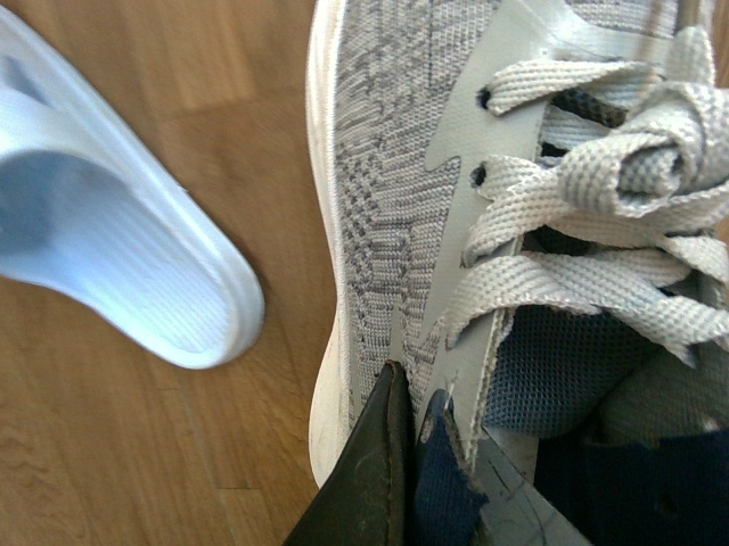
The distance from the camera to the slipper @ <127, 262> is 24.5 centimetres.
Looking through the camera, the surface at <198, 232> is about 22.4 centimetres away.
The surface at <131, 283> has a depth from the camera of 24.9 centimetres.
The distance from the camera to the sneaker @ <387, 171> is 9.7 centimetres.
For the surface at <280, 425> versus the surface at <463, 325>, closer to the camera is the surface at <463, 325>.
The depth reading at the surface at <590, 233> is 7.4 centimetres.
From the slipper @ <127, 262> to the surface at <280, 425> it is 13.3 centimetres.
